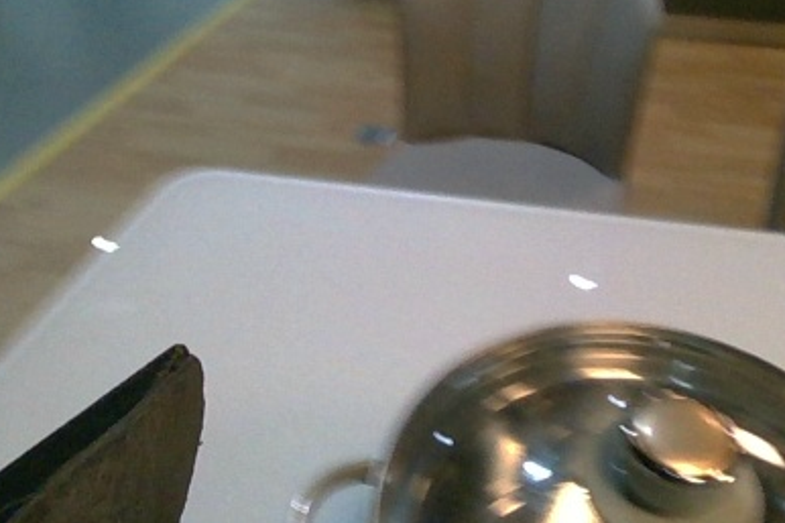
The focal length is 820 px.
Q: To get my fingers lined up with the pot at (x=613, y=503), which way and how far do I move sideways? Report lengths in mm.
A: right by 58
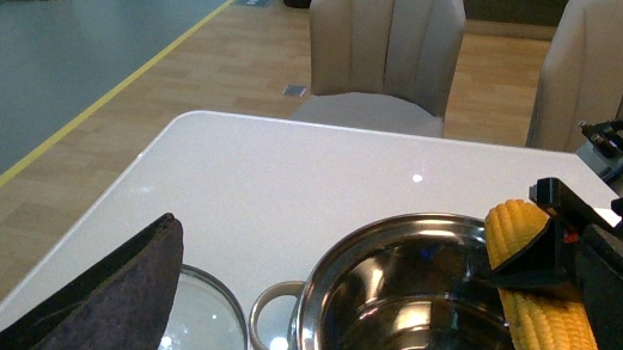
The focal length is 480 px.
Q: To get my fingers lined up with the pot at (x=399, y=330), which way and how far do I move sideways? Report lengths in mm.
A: right by 51
